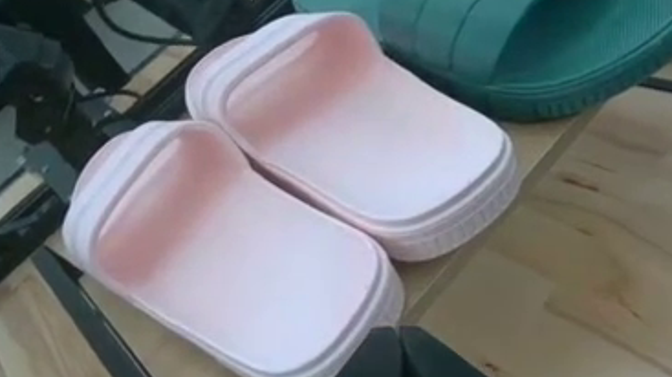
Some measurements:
The real-world distance between the spot at 423,222 and the spot at 464,140 is approximately 45 millimetres.
The z-distance from the camera to the spot at 169,180 is 298 millimetres.
Comparing the spot at 359,242 and the spot at 205,140, the more distant object is the spot at 205,140.
From where the picture was taken, the spot at 427,355 is about 89 millimetres away.
The spot at 381,172 and the spot at 169,180 are 107 millimetres apart.
